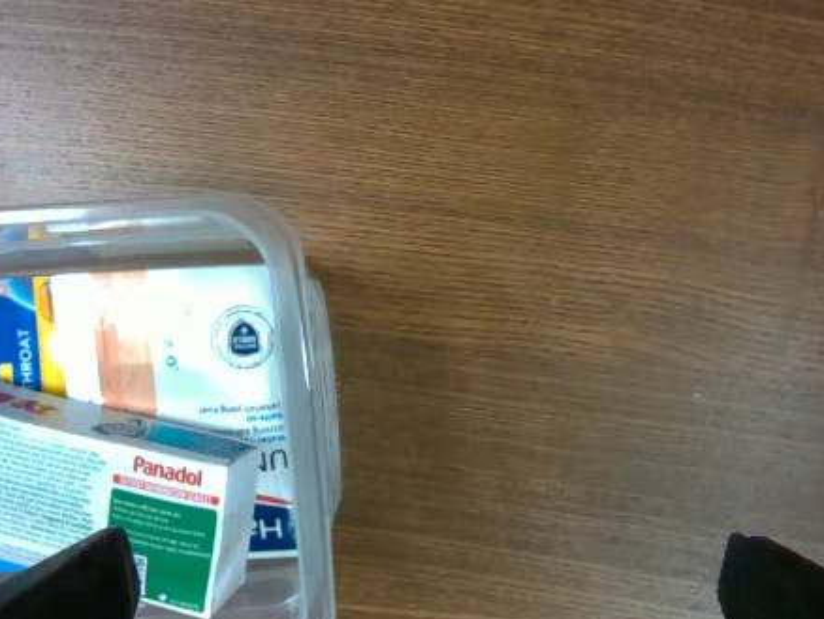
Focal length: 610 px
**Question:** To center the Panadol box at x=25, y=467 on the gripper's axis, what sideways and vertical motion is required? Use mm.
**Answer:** 129 mm left, 43 mm down

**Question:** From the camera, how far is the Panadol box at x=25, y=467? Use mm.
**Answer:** 186 mm

